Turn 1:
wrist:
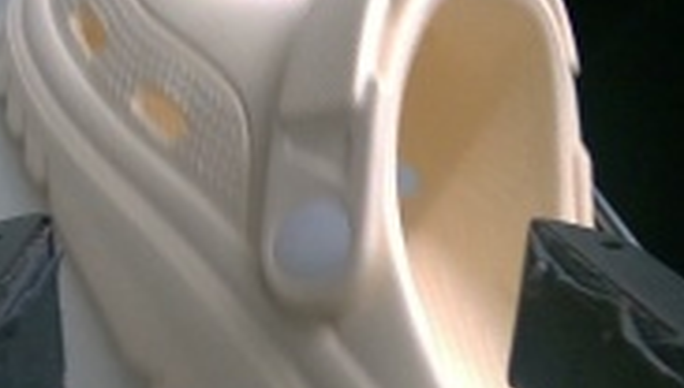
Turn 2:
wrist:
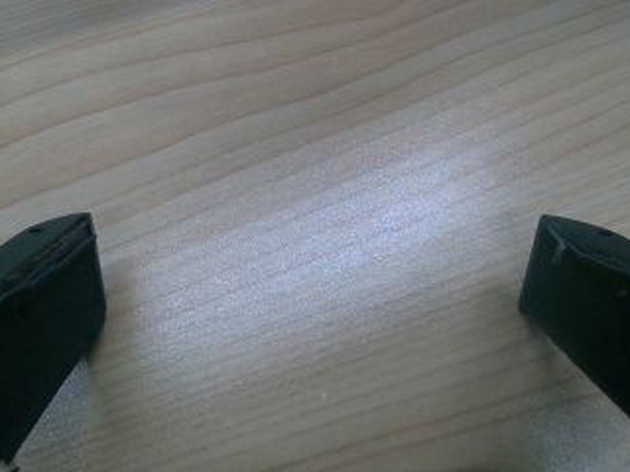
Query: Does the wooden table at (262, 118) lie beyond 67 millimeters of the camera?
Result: Yes
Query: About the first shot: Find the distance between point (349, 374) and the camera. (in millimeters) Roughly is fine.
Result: 145 millimeters
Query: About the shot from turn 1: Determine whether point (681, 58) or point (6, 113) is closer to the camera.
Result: Point (6, 113)
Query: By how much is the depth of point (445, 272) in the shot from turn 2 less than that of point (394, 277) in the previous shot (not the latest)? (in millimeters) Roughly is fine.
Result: 39 millimeters
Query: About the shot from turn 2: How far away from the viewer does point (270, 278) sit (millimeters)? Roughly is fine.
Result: 101 millimeters
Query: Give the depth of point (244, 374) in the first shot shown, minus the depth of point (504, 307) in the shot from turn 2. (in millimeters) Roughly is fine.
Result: 52 millimeters
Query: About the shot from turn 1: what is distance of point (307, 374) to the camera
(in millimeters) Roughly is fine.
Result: 150 millimeters
